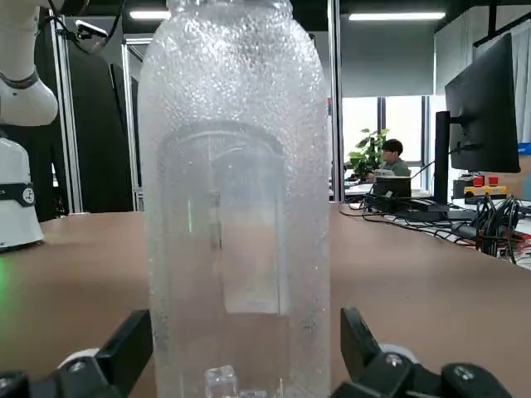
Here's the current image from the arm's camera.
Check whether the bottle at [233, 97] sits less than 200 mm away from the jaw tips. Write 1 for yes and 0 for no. 1
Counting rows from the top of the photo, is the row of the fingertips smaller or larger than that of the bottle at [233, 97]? larger
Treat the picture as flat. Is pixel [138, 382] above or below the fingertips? below
